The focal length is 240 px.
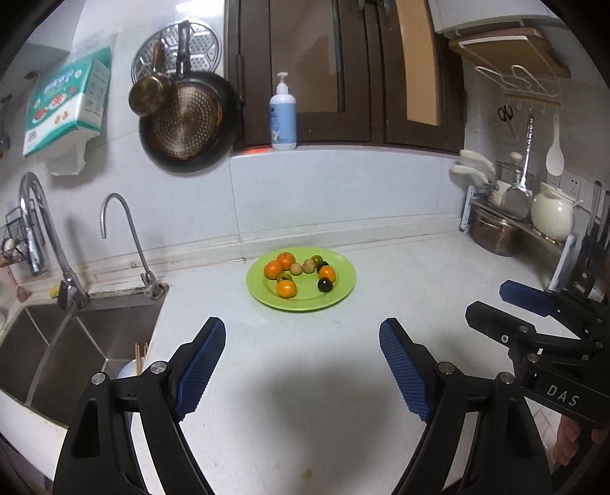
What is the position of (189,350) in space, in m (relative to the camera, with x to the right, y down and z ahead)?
(-0.048, 0.039, 0.085)

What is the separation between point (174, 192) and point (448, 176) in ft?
2.50

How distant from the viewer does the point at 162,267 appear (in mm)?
523

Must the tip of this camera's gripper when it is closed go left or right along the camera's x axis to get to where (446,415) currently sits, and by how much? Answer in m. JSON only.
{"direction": "right", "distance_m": 0.045}

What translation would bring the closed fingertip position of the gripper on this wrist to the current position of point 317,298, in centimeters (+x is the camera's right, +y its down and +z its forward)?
(2.8, 3.7, 28.4)

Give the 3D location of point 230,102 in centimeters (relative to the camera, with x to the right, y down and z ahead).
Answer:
(-14.2, -30.6, 37.1)

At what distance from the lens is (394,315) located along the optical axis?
0.38m

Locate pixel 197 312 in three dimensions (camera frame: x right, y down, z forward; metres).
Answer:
(-0.197, 0.102, 0.402)

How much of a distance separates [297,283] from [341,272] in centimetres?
9.3

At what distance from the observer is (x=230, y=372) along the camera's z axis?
0.29 meters

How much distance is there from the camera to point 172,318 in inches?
15.24

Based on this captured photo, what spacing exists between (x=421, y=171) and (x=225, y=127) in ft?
1.70

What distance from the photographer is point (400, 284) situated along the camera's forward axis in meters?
0.46

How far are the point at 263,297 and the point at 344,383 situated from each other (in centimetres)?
21.0

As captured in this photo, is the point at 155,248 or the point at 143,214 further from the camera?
the point at 155,248

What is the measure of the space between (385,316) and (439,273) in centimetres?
21.2

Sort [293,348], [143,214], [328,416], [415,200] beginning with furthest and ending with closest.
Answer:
[415,200] → [143,214] → [293,348] → [328,416]

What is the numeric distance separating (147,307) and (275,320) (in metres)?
0.30

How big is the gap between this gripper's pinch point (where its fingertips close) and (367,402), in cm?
20.3

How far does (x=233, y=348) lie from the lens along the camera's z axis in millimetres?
331

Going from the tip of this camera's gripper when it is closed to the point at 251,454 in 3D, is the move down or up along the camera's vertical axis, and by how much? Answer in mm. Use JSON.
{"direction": "down", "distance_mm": 185}

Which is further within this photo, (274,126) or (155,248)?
(155,248)

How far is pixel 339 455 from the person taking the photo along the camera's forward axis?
7.40 inches

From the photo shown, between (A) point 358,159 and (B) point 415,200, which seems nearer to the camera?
(A) point 358,159

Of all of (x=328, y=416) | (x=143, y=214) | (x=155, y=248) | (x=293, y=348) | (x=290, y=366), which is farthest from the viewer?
(x=155, y=248)

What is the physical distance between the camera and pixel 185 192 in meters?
0.47

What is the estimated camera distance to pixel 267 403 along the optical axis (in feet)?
0.83
